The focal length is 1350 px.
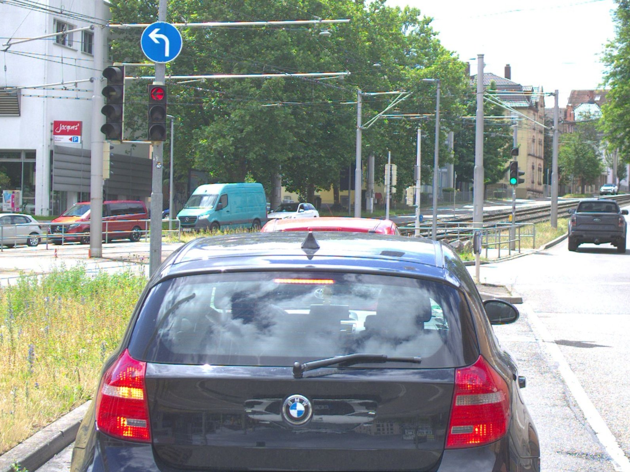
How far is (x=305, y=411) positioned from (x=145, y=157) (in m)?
75.6

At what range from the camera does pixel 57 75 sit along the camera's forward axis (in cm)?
6866

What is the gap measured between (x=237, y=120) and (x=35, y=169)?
13.5m

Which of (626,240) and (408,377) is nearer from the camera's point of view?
(408,377)

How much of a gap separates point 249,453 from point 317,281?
27.1 inches

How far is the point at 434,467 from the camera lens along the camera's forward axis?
172 inches

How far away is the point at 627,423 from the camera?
9960mm

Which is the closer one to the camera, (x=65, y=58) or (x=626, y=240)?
(x=626, y=240)

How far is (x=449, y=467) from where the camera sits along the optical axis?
4.39m

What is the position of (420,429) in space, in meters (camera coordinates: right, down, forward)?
(0.35, 0.64, 4.46)

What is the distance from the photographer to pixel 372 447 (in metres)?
4.36

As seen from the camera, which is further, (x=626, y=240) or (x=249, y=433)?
(x=626, y=240)

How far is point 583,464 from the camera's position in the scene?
8.31 meters

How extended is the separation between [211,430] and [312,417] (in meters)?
0.33

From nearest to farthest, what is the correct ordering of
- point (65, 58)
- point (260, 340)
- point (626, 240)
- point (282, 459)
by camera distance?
point (282, 459), point (260, 340), point (626, 240), point (65, 58)

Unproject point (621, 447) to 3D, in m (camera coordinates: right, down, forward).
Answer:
(2.05, 1.40, 9.04)

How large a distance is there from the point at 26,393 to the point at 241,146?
198ft

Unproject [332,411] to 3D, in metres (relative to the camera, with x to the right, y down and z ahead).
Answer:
(0.06, 0.56, 4.31)

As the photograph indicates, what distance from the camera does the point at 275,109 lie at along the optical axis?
70038mm

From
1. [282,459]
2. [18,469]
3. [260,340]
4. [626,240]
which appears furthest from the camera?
[626,240]

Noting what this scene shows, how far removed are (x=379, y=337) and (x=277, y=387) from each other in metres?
0.52

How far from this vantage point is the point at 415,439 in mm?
4361

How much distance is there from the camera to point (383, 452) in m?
4.36
